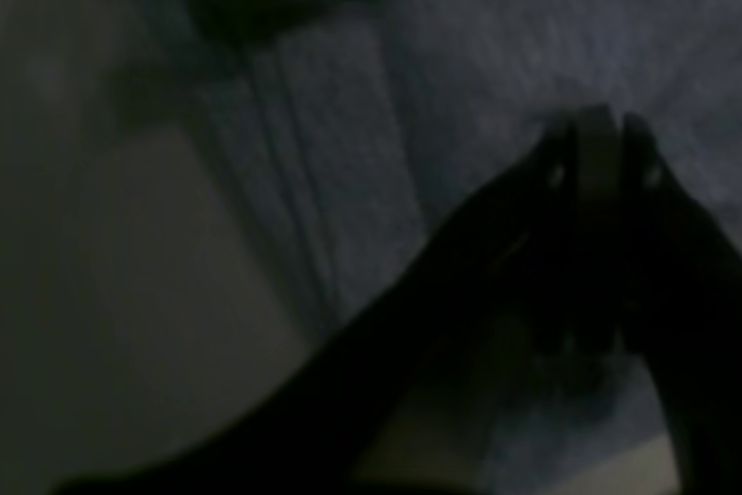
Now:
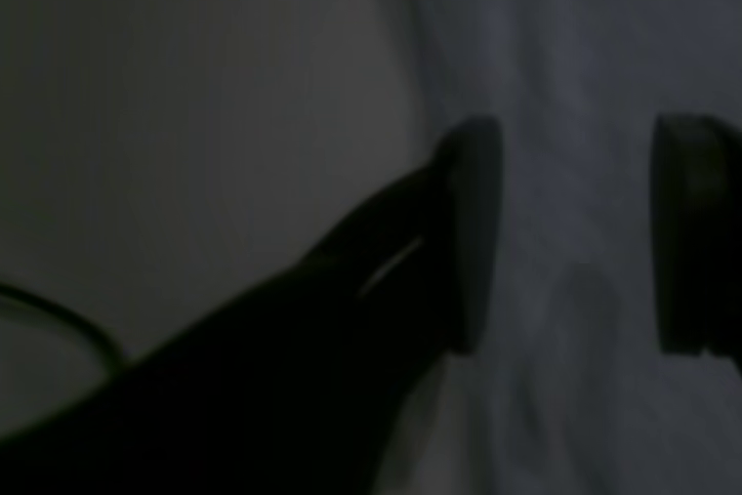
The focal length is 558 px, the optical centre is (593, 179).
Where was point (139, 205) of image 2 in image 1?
out of view
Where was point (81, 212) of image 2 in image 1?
out of view
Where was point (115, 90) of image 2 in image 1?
out of view
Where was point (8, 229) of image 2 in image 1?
out of view
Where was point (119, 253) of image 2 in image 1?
out of view
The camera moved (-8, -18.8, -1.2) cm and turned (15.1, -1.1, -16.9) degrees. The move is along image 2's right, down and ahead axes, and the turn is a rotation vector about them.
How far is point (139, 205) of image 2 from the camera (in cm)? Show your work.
In image 1: out of view, so can't triangulate
Depth by eye ≈ 16.5 cm
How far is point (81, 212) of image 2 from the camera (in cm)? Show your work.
In image 1: out of view, so can't triangulate
Depth by eye ≈ 16.5 cm
